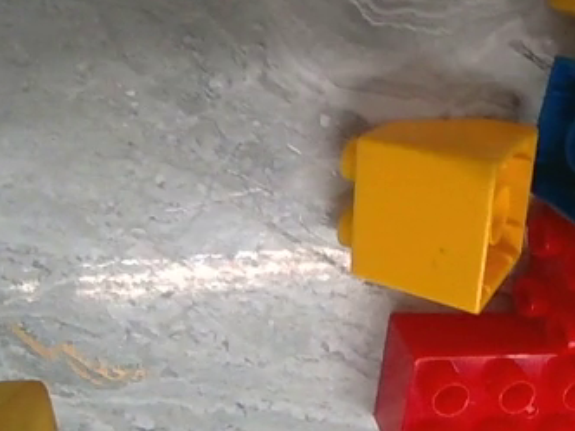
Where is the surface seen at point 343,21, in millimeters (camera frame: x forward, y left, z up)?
(139, -12, 40)

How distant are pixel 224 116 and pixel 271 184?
0.019 m

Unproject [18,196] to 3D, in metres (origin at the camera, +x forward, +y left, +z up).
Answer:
(0.143, 0.056, 0.004)

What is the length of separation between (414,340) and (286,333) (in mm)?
30

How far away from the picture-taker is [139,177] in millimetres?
145

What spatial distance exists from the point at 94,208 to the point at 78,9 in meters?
0.042

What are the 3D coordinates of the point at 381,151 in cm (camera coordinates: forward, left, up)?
(13.6, -1.9, 1.3)

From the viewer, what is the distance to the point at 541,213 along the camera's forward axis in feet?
0.517

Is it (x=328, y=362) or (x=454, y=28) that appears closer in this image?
(x=454, y=28)

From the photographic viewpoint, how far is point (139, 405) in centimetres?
16.8

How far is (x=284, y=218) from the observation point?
154mm

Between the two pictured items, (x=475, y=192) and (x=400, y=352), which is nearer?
(x=475, y=192)

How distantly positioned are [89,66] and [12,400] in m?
0.072

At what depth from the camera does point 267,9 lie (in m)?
0.135

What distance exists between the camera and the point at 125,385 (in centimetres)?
16.5

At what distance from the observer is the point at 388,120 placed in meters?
0.149

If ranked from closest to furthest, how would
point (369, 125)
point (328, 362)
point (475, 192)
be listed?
point (475, 192), point (369, 125), point (328, 362)

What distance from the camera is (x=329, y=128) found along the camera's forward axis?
0.484 feet

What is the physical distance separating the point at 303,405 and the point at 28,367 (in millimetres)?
67

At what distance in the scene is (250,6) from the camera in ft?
0.442

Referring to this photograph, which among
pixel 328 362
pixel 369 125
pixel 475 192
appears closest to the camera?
pixel 475 192
